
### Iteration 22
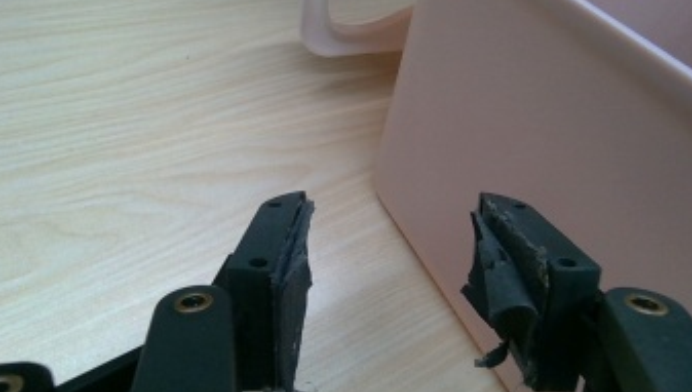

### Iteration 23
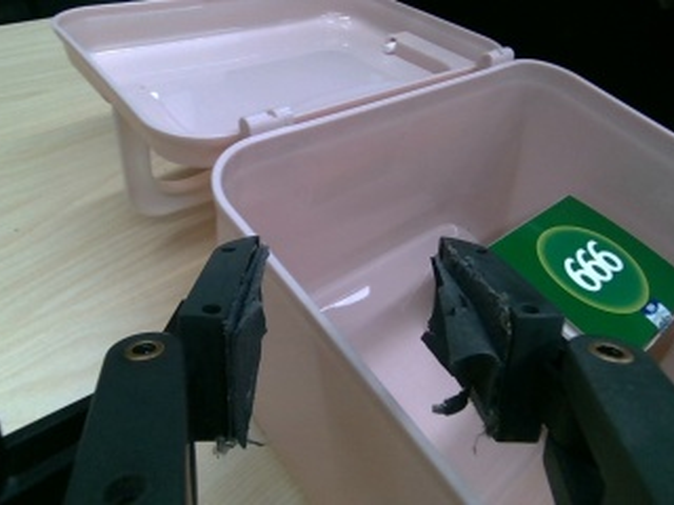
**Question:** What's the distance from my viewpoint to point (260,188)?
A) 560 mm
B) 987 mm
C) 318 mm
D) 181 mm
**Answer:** D

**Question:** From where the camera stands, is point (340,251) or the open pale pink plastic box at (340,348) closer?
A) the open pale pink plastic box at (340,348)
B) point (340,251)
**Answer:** A

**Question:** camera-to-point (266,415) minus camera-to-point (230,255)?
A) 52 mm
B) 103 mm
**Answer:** B

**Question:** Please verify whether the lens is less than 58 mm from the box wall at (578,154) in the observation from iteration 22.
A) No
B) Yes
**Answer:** A

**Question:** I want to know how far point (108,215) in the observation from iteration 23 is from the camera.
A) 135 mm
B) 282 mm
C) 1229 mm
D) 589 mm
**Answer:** B

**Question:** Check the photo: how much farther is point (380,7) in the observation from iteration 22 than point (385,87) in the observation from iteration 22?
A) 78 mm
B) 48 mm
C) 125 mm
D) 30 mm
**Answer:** A

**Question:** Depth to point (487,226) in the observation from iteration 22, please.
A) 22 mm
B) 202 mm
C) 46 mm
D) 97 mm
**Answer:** D

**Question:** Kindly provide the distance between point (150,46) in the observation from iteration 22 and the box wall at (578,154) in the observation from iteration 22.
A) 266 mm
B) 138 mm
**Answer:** A

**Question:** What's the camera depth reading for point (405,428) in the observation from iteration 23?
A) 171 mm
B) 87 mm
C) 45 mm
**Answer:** B

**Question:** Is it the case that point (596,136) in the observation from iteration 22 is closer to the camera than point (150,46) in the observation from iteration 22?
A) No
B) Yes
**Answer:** B

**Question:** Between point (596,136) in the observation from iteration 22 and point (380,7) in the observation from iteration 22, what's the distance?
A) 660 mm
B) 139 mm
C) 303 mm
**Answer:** C

